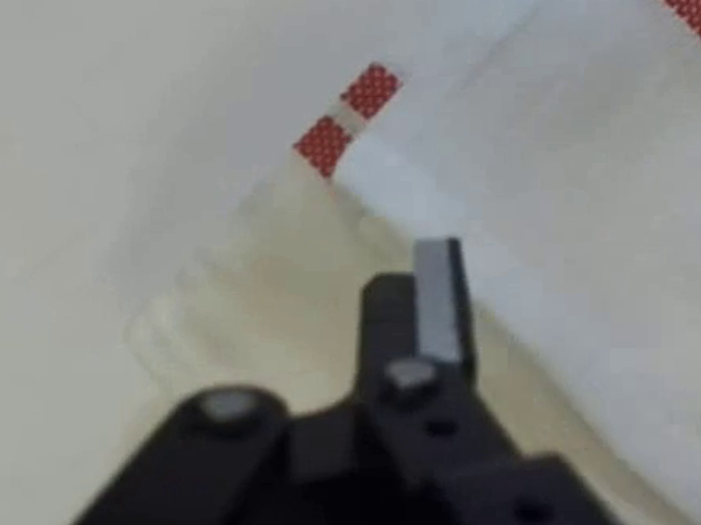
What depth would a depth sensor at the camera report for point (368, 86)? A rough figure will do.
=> 26 cm
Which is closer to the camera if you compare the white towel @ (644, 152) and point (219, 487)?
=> point (219, 487)
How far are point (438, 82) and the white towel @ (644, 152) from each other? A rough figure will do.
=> 5 cm
